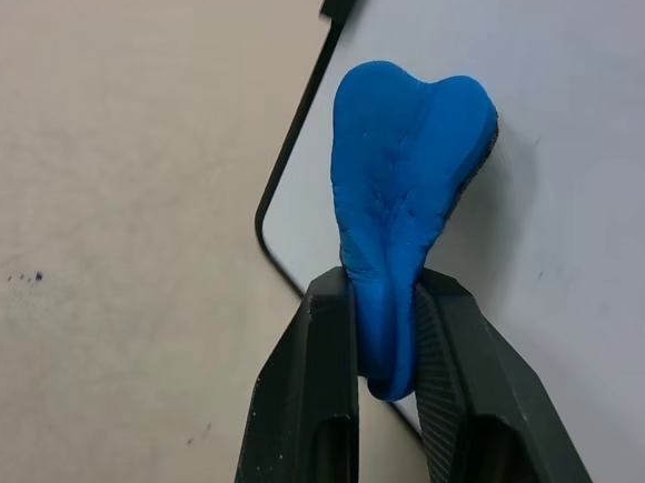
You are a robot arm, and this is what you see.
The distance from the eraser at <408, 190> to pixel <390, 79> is 2.8cm.
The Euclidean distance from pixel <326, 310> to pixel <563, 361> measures 5.8cm.
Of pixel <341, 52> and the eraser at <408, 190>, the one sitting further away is pixel <341, 52>.
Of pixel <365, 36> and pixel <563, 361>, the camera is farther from pixel <365, 36>.
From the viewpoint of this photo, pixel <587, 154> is 9.3cm away.
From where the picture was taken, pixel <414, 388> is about 8.6cm away.
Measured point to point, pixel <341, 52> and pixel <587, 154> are 7.6cm apart.
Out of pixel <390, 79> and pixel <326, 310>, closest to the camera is pixel <326, 310>.
